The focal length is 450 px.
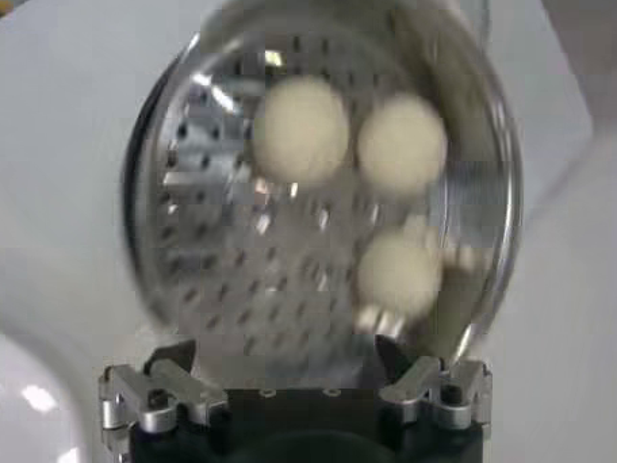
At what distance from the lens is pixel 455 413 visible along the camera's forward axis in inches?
5.87

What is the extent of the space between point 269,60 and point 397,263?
0.182 meters

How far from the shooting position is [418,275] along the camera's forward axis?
35.4 centimetres

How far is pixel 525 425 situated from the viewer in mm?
506

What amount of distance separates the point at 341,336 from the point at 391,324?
0.138ft

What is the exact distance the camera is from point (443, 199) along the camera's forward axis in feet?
1.361

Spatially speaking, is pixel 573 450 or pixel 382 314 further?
pixel 573 450

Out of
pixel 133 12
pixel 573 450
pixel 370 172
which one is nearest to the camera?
pixel 370 172

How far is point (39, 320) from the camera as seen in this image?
0.388m

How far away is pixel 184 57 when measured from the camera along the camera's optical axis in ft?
0.794

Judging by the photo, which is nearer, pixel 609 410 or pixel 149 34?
pixel 149 34

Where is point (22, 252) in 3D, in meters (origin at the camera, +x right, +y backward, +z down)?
(-0.257, -0.379, 0.019)

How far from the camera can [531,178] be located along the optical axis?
2.244 feet

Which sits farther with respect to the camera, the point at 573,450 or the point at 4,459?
the point at 573,450

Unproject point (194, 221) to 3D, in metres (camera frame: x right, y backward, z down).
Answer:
(-0.081, -0.312, -0.007)

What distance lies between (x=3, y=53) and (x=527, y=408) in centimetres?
63.9

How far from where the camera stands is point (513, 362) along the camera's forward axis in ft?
1.919

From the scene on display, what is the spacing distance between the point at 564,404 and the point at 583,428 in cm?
3.3

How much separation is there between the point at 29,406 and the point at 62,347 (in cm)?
5.7

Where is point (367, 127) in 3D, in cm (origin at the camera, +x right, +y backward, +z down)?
(4.6, -36.7, -8.3)

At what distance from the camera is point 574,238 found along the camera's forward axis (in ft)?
2.261

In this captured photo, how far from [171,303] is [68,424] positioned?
0.189m

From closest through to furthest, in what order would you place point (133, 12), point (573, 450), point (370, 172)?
point (370, 172) → point (133, 12) → point (573, 450)
